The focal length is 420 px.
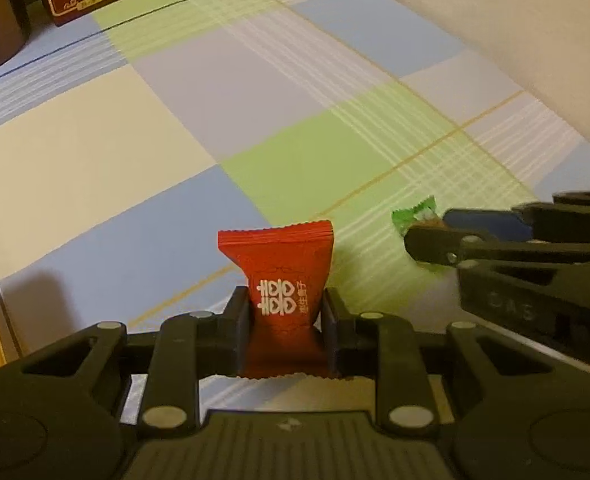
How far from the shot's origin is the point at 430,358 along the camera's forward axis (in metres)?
0.10

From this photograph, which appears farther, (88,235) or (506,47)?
(506,47)

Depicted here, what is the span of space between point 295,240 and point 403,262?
0.11 m

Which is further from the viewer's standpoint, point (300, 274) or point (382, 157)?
point (382, 157)

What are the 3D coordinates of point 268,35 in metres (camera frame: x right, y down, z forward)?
(-0.024, -0.186, 0.355)

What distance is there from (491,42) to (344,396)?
357 millimetres

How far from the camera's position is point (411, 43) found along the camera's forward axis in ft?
1.21

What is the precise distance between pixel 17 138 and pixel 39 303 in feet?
0.49

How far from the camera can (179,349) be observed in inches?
3.43

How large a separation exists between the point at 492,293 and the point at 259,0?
14.82 inches

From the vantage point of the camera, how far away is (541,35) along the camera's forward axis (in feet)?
1.01

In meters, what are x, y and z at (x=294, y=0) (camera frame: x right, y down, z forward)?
(0.001, -0.249, 0.390)

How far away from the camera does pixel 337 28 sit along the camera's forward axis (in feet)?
1.21

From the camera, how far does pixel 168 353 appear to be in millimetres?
85

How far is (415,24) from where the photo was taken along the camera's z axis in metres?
0.39

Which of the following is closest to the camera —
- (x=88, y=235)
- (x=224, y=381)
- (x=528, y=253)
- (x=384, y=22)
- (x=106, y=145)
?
(x=528, y=253)

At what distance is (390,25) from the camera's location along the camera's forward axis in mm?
381

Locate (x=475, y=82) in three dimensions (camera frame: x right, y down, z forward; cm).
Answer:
(16.9, -14.2, 34.6)

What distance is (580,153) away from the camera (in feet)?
1.02

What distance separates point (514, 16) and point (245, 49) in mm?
259

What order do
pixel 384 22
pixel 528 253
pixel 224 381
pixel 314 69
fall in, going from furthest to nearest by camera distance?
pixel 384 22
pixel 314 69
pixel 224 381
pixel 528 253

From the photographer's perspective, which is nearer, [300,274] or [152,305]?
[300,274]

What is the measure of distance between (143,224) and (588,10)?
1.283 feet
